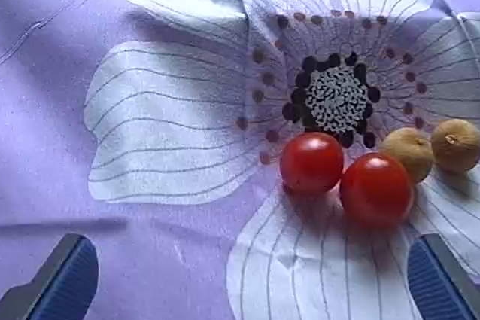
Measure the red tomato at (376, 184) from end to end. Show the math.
Actual size: about 3.1 cm
Endpoints: (376, 153), (376, 228)
Size in pixels = 228 - 153 = 75 px
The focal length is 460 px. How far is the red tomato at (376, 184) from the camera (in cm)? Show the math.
Distance from the camera = focal length * actual size / size in pixels = 460 * 3.1 / 75 = 19.0 cm
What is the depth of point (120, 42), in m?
0.194
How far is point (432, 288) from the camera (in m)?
0.101
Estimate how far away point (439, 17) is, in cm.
24.5
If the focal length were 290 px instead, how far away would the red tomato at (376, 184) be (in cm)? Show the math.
Distance from the camera = focal length * actual size / size in pixels = 290 * 3.1 / 75 = 12.0 cm
